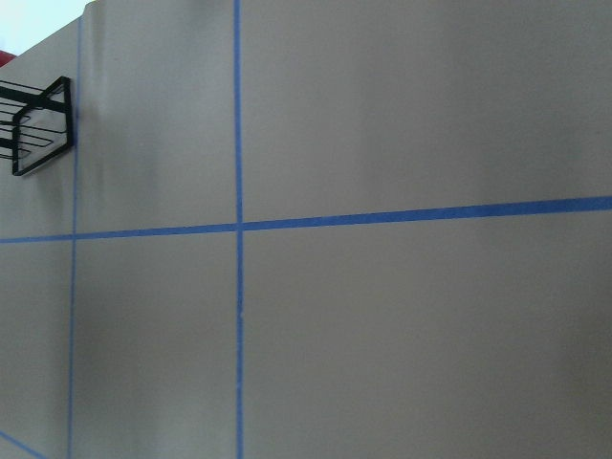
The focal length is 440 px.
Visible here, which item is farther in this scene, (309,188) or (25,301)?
(25,301)

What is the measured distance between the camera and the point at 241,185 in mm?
523

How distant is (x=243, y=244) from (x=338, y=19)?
26.4 cm

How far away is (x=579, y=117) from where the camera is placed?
323 mm

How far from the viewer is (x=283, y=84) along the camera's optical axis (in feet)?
1.618

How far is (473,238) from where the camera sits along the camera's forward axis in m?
0.363

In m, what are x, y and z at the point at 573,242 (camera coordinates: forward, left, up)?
(0.321, -0.194, -0.011)

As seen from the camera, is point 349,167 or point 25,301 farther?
point 25,301

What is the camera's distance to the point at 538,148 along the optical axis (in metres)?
0.338

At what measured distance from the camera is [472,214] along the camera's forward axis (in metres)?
0.364

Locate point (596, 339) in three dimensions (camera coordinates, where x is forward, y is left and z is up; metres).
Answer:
(0.309, -0.204, -0.079)

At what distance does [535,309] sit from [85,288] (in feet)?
2.158

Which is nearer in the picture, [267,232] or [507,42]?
[507,42]

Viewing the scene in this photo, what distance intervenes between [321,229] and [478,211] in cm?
15.5

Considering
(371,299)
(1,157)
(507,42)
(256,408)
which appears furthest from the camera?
(1,157)

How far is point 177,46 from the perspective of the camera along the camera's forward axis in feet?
2.005

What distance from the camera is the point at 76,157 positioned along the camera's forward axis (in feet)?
2.498

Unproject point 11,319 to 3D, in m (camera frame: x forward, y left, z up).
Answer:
(0.881, 0.590, -0.184)

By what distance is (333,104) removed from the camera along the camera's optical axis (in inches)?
17.81

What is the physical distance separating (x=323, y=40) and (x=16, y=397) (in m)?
0.873

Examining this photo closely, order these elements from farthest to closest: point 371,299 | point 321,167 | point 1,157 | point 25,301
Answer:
point 1,157
point 25,301
point 321,167
point 371,299

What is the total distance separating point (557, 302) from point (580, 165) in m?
0.102

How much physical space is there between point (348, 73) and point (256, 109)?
0.125 metres
